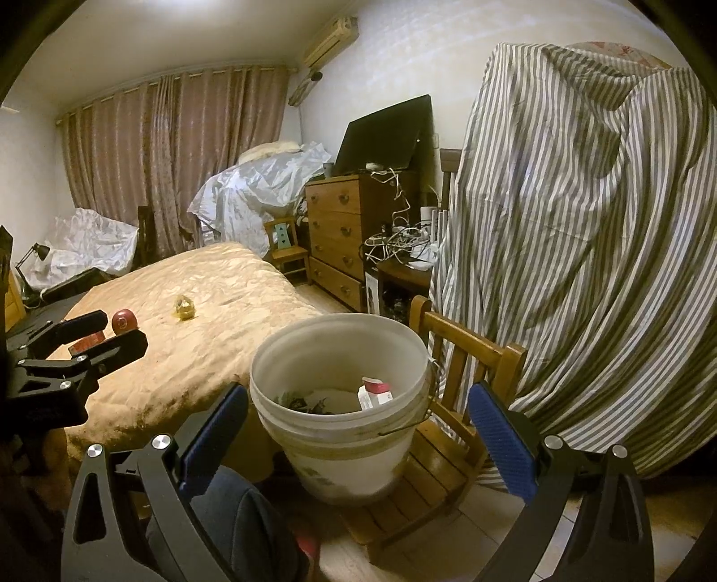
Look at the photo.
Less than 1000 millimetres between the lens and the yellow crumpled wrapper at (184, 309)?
yes
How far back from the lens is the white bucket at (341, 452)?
around 271 millimetres
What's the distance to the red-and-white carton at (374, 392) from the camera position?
around 429 millimetres
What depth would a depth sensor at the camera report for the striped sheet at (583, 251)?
around 455 millimetres
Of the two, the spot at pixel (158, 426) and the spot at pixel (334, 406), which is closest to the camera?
the spot at pixel (158, 426)
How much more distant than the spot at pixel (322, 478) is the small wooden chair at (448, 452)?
around 132 millimetres
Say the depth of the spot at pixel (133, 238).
around 1753 millimetres
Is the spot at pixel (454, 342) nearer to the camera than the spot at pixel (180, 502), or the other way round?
the spot at pixel (180, 502)
